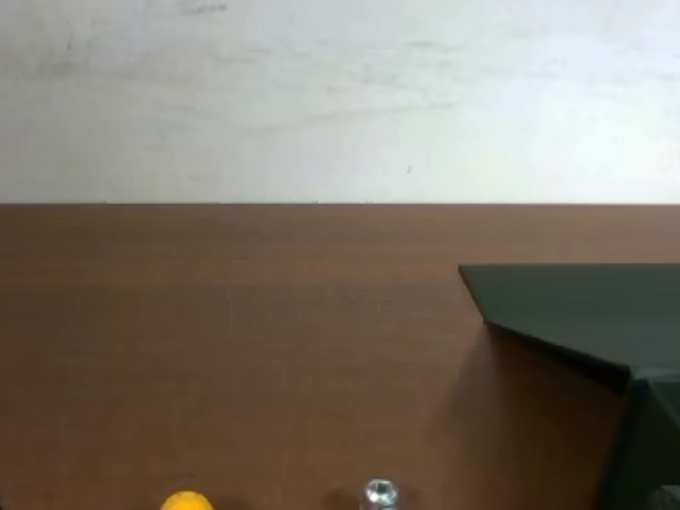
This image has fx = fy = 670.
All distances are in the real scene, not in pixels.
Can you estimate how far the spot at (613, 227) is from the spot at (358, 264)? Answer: 25.9 cm
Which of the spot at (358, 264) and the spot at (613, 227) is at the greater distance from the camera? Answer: The spot at (613, 227)
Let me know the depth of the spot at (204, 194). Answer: 63.1 cm
